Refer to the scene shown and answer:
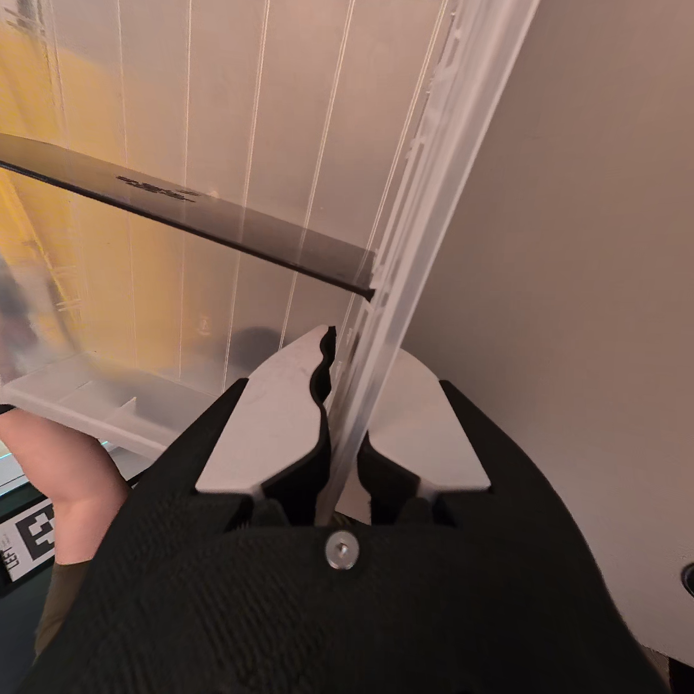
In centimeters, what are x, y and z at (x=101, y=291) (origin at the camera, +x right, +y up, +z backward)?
(-14.6, 3.3, -17.3)

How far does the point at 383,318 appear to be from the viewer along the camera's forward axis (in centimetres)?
6.4

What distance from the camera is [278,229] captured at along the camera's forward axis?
4.75 inches

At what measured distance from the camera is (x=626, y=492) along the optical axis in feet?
0.470

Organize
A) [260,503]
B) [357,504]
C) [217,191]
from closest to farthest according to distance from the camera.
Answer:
1. [260,503]
2. [217,191]
3. [357,504]

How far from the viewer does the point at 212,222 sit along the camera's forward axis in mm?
101

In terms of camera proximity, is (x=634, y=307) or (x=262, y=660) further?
(x=634, y=307)

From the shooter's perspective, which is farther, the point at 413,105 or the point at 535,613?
the point at 413,105

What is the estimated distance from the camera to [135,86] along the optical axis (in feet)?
0.435

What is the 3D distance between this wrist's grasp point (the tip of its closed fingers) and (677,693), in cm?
48.3

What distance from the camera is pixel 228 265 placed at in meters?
0.153

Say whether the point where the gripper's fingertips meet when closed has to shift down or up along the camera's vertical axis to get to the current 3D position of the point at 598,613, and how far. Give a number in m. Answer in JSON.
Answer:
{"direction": "down", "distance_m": 0.049}

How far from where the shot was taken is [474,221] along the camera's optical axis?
139 millimetres

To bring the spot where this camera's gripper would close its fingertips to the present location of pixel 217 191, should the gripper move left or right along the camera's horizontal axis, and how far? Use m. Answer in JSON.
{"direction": "left", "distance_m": 0.065}

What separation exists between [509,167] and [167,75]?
0.510 feet

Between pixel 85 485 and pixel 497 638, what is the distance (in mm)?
603

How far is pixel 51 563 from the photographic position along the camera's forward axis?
2.490 ft

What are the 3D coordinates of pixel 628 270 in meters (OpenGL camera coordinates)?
(0.111, 0.030, -0.115)

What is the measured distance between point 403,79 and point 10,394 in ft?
0.876

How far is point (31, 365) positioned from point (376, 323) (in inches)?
9.27

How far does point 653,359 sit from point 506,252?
7.3 cm

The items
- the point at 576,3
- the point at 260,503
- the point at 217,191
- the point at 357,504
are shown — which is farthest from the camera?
the point at 357,504

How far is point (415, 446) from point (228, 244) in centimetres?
7.7

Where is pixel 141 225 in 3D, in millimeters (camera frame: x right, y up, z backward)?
(-107, 63, -151)

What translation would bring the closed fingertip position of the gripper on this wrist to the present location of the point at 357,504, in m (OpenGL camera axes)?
(0.011, -0.156, -0.131)

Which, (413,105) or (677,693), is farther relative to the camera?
(677,693)

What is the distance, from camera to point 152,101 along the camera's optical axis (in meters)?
0.134
